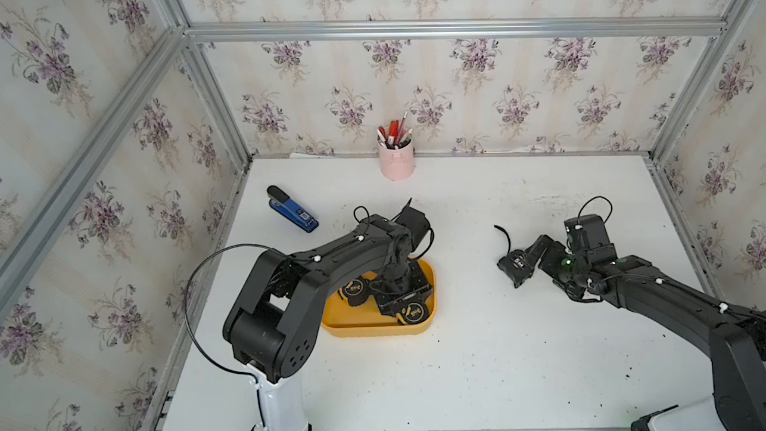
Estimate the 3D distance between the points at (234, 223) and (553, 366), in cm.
81.6
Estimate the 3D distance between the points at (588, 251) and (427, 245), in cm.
28.6
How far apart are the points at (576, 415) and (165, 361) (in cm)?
83.5
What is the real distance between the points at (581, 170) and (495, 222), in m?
0.34
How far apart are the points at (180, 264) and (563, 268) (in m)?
0.83
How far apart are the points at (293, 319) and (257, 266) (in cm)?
8.1
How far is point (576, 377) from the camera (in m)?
0.85
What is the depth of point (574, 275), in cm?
76.8
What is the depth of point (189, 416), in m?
0.81
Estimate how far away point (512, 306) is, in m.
0.96
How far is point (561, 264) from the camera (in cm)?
81.2
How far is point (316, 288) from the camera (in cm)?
49.5
